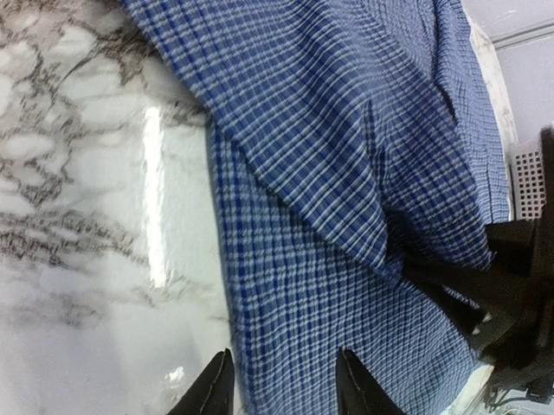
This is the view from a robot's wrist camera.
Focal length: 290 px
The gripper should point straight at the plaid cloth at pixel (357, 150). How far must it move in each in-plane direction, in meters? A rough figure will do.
right 0.03, then up 0.06
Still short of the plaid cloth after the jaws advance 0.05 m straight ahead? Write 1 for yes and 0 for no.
1
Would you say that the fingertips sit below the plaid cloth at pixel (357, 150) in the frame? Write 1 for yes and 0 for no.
1
